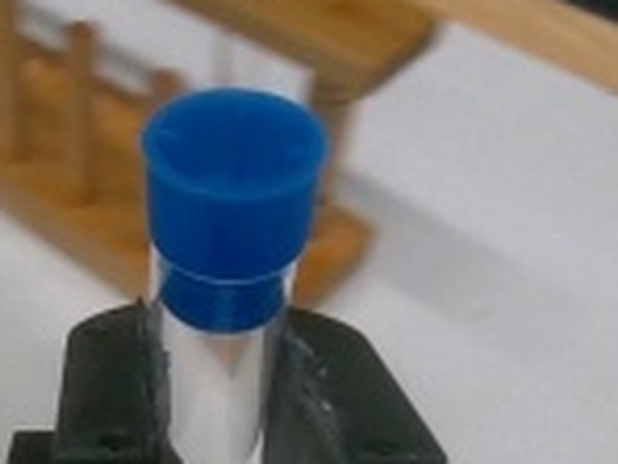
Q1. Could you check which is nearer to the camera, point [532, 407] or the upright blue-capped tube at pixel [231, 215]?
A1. For point [532, 407] versus the upright blue-capped tube at pixel [231, 215], closer to the camera is the upright blue-capped tube at pixel [231, 215].

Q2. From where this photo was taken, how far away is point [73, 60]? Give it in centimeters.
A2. In this image, the depth of point [73, 60] is roughly 24.3 cm.

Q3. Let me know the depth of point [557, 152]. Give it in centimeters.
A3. From the viewpoint of this photo, point [557, 152] is 36.8 cm away.

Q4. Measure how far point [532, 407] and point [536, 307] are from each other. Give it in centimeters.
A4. The distance separating point [532, 407] and point [536, 307] is roughly 4.2 cm.

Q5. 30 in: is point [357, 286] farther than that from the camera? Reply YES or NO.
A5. NO.

